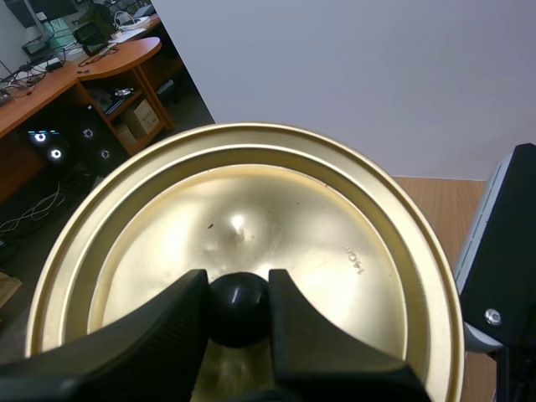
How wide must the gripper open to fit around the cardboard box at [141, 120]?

Roughly 21.9 cm.

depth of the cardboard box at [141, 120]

Roughly 229.6 cm.

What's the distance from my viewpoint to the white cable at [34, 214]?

Roughly 230.2 cm.

